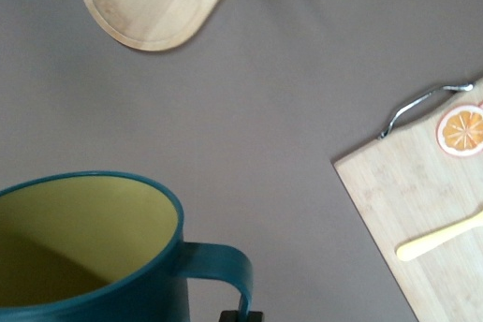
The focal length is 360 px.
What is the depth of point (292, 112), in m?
0.419
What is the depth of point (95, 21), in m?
0.387
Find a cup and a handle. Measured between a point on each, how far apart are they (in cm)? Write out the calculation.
Cup: pixel (79, 261), depth ≈ 18.2 cm
Handle: pixel (416, 247), depth ≈ 45.4 cm
Difference across the image ≈ 28.5 cm
Depth difference = 45.4 - 18.2 = 27.2 cm
Total distance = √(difference across the image² + depth difference²) = √(28.5² + 27.2²) = 39.4 cm
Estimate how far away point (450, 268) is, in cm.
47.1
